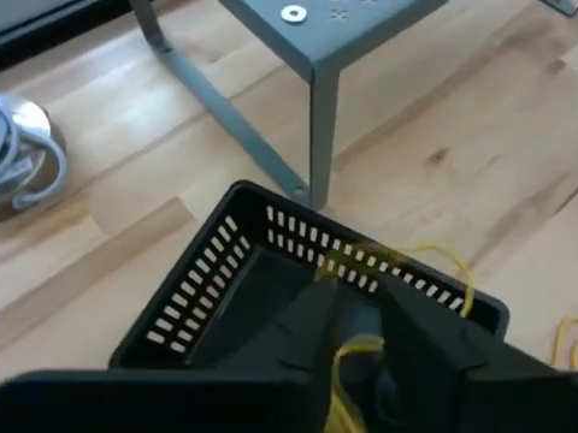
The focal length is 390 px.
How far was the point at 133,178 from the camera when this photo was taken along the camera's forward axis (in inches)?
11.08

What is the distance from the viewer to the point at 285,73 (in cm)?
31.5

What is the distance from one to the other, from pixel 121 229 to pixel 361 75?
21.3cm

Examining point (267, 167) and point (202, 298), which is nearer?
point (202, 298)

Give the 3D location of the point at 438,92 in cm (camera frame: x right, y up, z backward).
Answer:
(11.9, 9.9, -30.0)

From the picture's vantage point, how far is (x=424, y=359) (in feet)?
0.235

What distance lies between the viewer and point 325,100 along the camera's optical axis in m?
0.163

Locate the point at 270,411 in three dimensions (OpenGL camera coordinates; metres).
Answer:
(-0.002, -0.018, -0.036)

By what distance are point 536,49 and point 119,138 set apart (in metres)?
0.345

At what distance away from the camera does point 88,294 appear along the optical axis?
24.9cm

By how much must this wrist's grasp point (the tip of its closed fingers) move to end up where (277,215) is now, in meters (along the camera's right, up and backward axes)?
(-0.026, 0.020, -0.109)

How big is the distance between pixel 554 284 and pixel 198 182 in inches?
9.62

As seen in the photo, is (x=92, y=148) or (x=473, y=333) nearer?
(x=473, y=333)

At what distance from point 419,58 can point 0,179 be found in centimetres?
31.6

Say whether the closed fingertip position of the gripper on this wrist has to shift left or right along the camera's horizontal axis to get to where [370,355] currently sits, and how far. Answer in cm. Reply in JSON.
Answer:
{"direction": "right", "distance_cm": 2.5}

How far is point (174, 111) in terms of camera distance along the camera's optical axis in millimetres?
305

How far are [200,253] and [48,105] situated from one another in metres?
0.204

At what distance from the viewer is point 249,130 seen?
292mm

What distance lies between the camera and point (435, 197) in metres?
0.261

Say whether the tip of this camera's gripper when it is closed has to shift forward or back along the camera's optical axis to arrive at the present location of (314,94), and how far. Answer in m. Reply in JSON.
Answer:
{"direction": "forward", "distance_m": 0.047}

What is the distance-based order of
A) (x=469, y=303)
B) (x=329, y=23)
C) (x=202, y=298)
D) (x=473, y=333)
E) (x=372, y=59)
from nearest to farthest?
1. (x=473, y=333)
2. (x=329, y=23)
3. (x=469, y=303)
4. (x=202, y=298)
5. (x=372, y=59)

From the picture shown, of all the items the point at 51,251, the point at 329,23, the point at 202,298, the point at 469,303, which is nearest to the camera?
the point at 329,23

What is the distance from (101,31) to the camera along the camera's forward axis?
1.130 ft

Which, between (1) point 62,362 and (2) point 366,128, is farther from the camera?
(2) point 366,128

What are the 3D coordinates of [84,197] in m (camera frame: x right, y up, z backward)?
(-0.138, 0.013, -0.277)

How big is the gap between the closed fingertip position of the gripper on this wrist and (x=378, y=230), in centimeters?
15.2

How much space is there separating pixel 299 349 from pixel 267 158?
0.227 m
